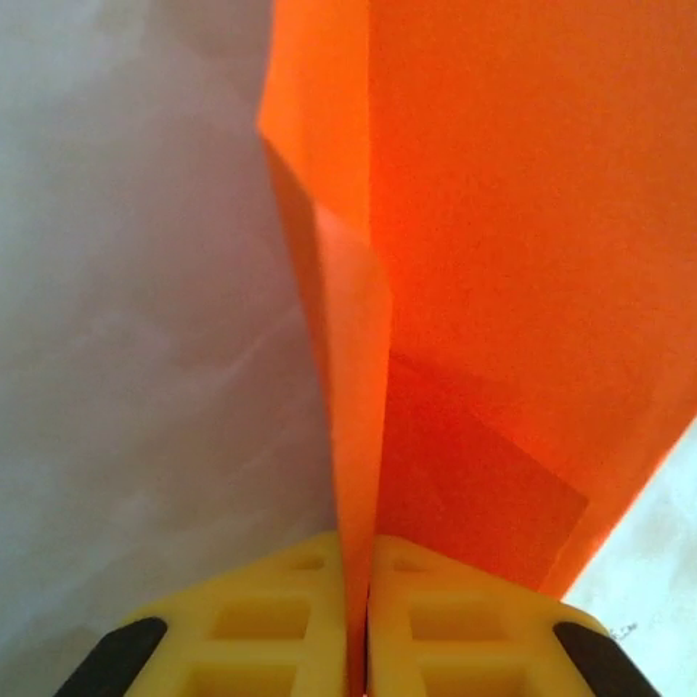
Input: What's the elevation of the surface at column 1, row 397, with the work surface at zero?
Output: around 0.0 cm
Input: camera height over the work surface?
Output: around 8.0 cm
